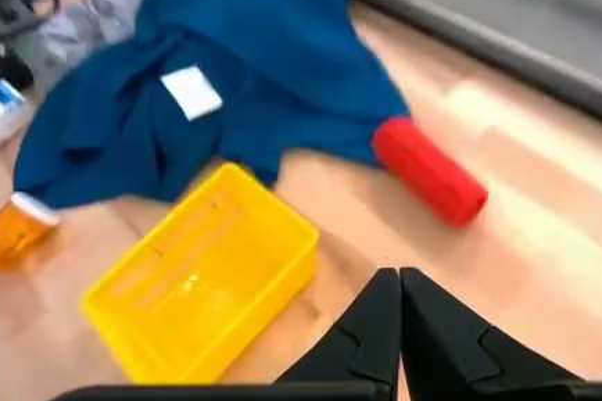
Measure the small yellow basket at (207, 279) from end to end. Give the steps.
Real size ≈ 15.6 cm
Edge pixels: (120, 365), (286, 206)
Size in pixels = √((286 - 120)² + (365 - 206)²) = 230 px
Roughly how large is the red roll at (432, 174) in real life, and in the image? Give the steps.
Real size ≈ 10.9 cm
Edge pixels: (380, 126), (475, 214)
Size in pixels = √((475 - 380)² + (214 - 126)²) = 129 px
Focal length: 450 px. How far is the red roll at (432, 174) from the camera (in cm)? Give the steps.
Depth = focal length · real size / size in pixels = 450 · 10.9 / 129 = 38.0 cm
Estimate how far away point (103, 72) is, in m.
0.458
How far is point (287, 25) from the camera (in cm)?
43.3
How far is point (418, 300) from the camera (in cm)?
8.7
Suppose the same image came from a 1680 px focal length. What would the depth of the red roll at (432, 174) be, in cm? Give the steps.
Depth = focal length · real size / size in pixels = 1680 · 10.9 / 129 = 142.0 cm
